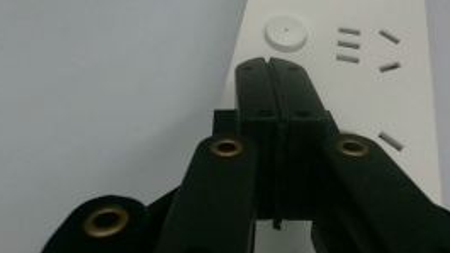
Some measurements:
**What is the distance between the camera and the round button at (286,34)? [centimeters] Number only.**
12.9

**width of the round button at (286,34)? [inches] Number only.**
0.6

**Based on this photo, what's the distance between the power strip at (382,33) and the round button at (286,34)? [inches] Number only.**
1.4

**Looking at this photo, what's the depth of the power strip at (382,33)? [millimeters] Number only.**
132

